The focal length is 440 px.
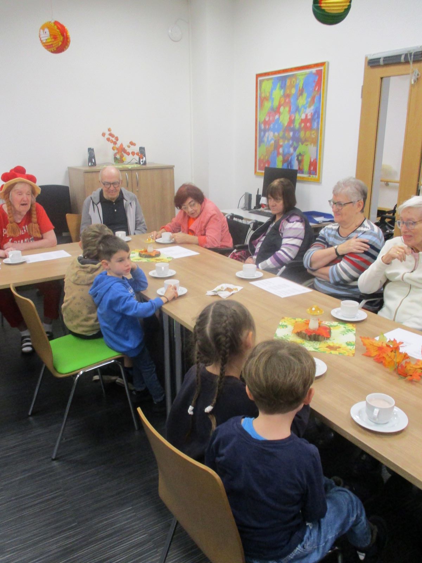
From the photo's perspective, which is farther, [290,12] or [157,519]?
[290,12]

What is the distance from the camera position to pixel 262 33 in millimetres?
5094

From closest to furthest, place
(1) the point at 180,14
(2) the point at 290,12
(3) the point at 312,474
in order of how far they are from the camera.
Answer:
1. (3) the point at 312,474
2. (2) the point at 290,12
3. (1) the point at 180,14

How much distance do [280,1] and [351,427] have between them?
4965 mm

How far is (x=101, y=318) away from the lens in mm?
2209

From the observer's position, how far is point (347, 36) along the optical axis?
410 cm

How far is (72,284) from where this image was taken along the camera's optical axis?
7.56 feet

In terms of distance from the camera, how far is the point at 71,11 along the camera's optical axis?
15.9 ft

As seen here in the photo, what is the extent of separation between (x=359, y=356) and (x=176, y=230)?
2517 millimetres

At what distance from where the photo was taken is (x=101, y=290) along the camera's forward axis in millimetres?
2154

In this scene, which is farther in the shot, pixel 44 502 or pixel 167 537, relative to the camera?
pixel 44 502

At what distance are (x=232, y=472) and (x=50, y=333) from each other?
8.57 feet

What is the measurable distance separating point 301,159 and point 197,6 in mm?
2405

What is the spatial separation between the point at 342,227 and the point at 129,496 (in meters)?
1.81

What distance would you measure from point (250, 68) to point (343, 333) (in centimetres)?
462

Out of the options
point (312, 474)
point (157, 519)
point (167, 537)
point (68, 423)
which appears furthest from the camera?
point (68, 423)

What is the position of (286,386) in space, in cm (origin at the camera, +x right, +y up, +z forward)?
(18, -25, 105)

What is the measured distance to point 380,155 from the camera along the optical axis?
4098 mm

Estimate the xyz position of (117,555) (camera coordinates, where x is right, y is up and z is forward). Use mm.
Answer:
(-348, -1022, 1633)

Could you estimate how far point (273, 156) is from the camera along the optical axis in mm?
5238

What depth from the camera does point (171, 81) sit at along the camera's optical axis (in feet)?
18.7

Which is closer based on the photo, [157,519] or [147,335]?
[157,519]

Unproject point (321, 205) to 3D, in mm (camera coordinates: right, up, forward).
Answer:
(1193, 824, 4742)
